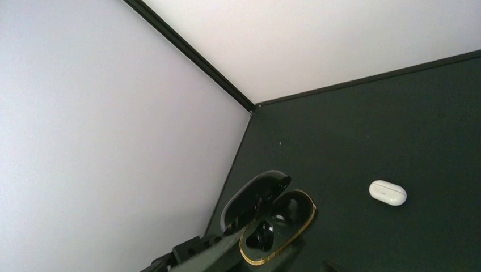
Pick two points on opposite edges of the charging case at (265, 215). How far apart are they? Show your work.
Physical size ≈ 4.3 cm
Opposite edges: (241, 189), (290, 242)
Size in the image = √((290 - 241)² + (242 - 189)²) = 72 px
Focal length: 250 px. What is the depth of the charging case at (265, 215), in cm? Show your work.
Depth = focal length × physical size / size in the image = 250 × 4.3 / 72 = 14.9 cm
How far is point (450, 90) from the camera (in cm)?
51.7
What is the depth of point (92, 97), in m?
0.673
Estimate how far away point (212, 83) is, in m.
0.960
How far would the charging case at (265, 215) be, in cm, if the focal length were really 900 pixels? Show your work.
Depth = focal length × physical size / size in the image = 900 × 4.3 / 72 = 53.8 cm
